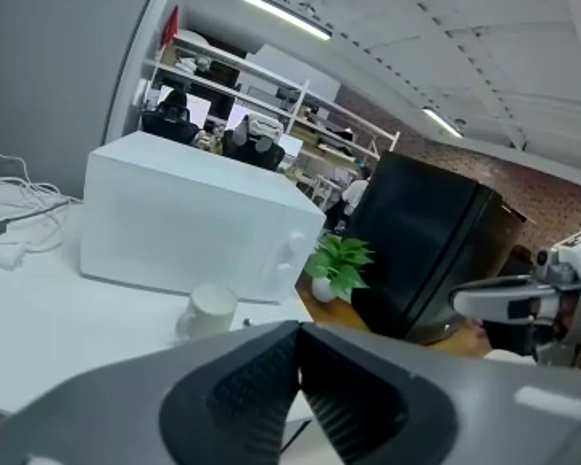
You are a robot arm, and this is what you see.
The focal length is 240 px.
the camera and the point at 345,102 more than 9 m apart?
No
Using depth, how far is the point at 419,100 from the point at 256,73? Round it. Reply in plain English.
~3.0 m
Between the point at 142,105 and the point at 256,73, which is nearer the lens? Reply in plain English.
The point at 142,105 is closer to the camera.
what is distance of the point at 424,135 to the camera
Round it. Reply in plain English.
Its depth is about 4.7 m.
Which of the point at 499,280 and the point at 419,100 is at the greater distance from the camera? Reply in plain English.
The point at 419,100.
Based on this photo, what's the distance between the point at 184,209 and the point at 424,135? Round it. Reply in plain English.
The distance is about 5.7 m.
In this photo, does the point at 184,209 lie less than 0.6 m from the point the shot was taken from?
Yes
